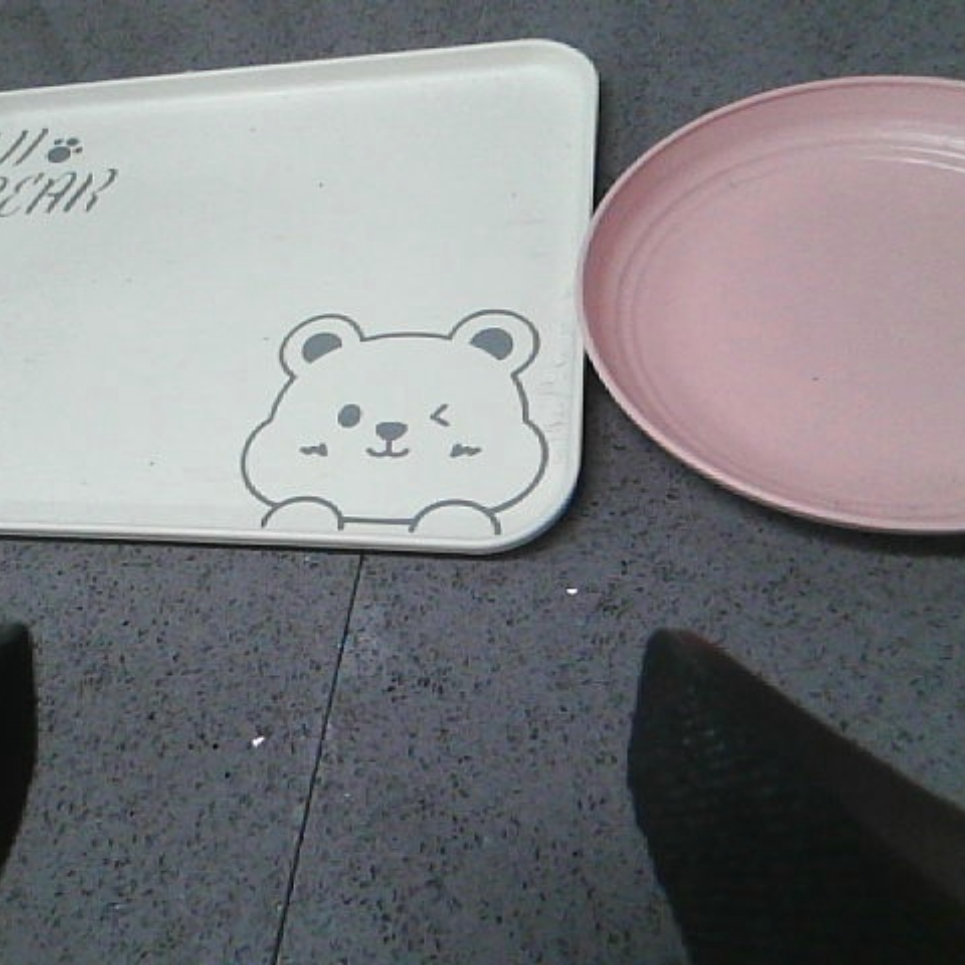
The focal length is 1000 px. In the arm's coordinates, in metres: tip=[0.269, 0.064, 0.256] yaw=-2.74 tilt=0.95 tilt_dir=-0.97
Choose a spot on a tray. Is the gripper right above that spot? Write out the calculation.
Tray: pixel (256, 302)
Where the gripper would land: (511, 914)
Offset right in the picture ≈ -0.089 m
Offset up in the picture ≈ 0.242 m
Picture right, in the arm's axes = (cos(yaw), sin(yaw)) = (cos(-2.74), sin(-2.74)) = (-0.920, -0.391)
Picture up, in the arm's axes = (-sin(yaw), cos(yaw)) = (0.391, -0.920)
Move = offset right * picture right + offset up * picture up = -0.089 * (-0.920, -0.391) + 0.242 * (0.391, -0.920) = (0.177, -0.188) m
New position = tip + move = (0.269, 0.064) + (0.177, -0.188) = (0.446, -0.124) m
Length of the move = sqrt(0.177^2 + (-0.188)^2) = 0.258 m
Lined up (within 0.02 m)? 0.258 >= 0.02, so no
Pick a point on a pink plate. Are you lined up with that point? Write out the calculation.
Pink plate: pixel (783, 266)
Where the gripper would land: (511, 914)
Offset right in the picture ≈ 0.119 m
Offset up in the picture ≈ 0.221 m
Picture right, in the arm's axes = (cos(yaw), sin(yaw)) = (cos(-2.74), sin(-2.74)) = (-0.920, -0.391)
Picture up, in the arm's axes = (-sin(yaw), cos(yaw)) = (0.391, -0.920)
Move = offset right * picture right + offset up * picture up = 0.119 * (-0.920, -0.391) + 0.221 * (0.391, -0.920) = (-0.023, -0.250) m
New position = tip + move = (0.269, 0.064) + (-0.023, -0.250) = (0.246, -0.186) m
Length of the move = sqrt((-0.023)^2 + (-0.250)^2) = 0.251 m
Lined up (within 0.02 m)? 0.251 >= 0.02, so no
